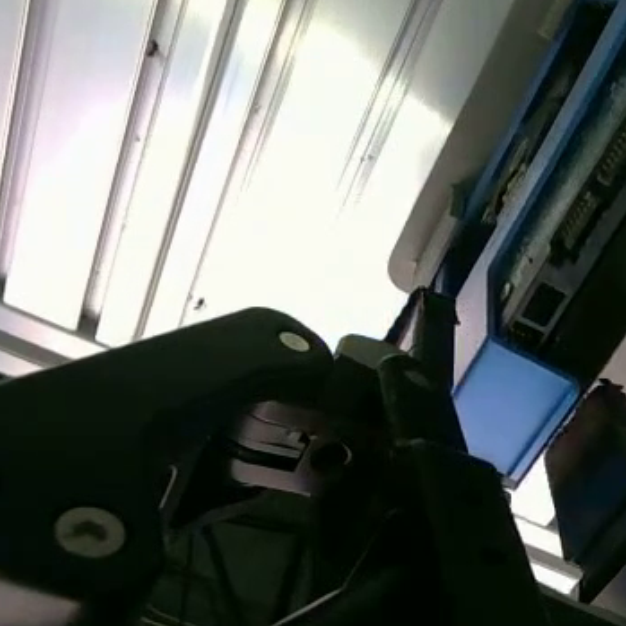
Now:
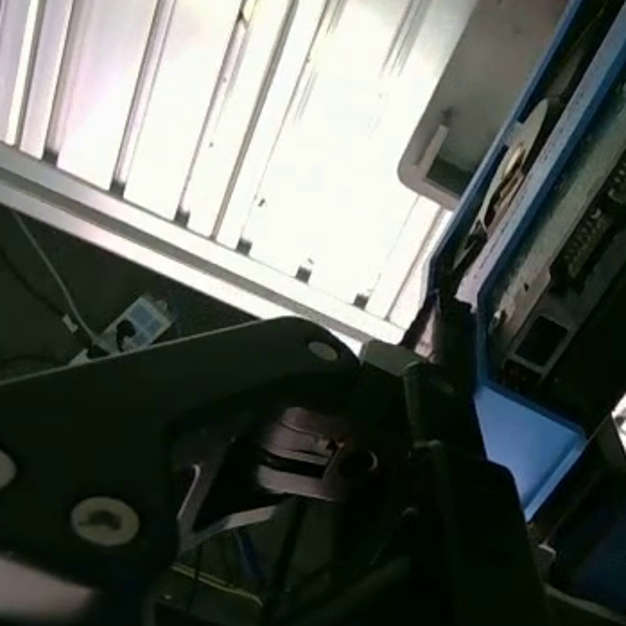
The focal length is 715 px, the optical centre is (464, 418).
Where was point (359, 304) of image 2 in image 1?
hidden
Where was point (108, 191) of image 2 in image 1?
out of view
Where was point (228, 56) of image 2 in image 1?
[139, 105]
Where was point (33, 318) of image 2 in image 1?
hidden
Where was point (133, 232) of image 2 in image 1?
[24, 342]
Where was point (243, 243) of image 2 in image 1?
hidden
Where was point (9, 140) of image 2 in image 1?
out of view
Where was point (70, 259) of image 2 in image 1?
hidden
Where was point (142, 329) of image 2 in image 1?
hidden
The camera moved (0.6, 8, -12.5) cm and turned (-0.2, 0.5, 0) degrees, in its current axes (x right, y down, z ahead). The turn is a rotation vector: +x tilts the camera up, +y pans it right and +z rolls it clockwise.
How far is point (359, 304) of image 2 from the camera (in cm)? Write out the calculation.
In image 1: hidden, so can't triangulate
Estimated depth ≈ 46.5 cm
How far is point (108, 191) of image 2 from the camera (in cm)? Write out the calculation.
In image 1: out of view, so can't triangulate
Estimated depth ≈ 42.4 cm
